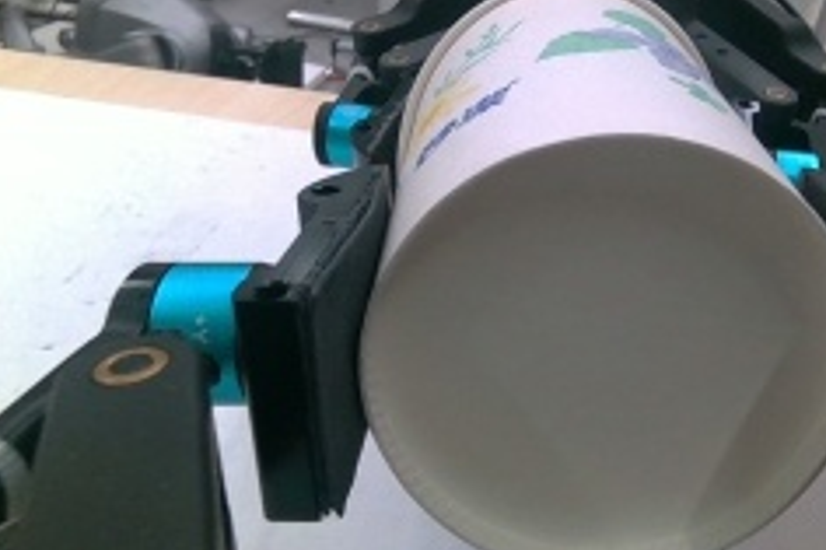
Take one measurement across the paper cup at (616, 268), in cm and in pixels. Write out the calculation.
Physical size ~ 5.1 cm
Opposite edges: (380, 440), (768, 158)
Size in pixels = sqrt((768 - 380)**2 + (440 - 158)**2) = 480 px
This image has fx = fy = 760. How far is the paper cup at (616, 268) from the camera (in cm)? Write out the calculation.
Distance from the camera = focal length * physical size / size in pixels = 760 * 5.1 / 480 = 8.1 cm
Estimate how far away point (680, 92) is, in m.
0.091
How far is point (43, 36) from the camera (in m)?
2.094
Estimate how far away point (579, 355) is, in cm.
8.2
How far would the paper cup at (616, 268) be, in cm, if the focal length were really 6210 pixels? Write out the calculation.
Distance from the camera = focal length * physical size / size in pixels = 6210 * 5.1 / 480 = 66.0 cm
